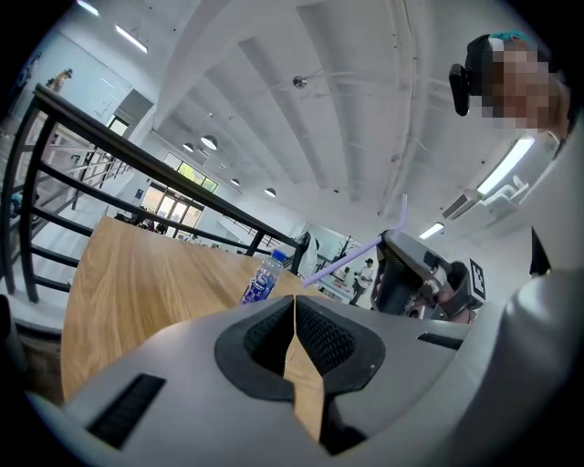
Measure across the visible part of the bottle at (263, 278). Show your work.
Physical span ≈ 6.0 cm
Opposite edges: (255, 274), (274, 285)
Apparent span = √((274 - 255)² + (285 - 274)²) = 22 px
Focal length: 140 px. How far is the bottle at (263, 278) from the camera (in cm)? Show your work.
Depth = focal length × physical span / apparent span = 140 × 6.0 / 22 = 38.2 cm
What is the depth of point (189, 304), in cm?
26.7
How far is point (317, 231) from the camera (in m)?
5.787
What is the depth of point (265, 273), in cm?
36.3
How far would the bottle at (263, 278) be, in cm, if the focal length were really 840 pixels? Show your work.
Depth = focal length × physical span / apparent span = 840 × 6.0 / 22 = 229.1 cm
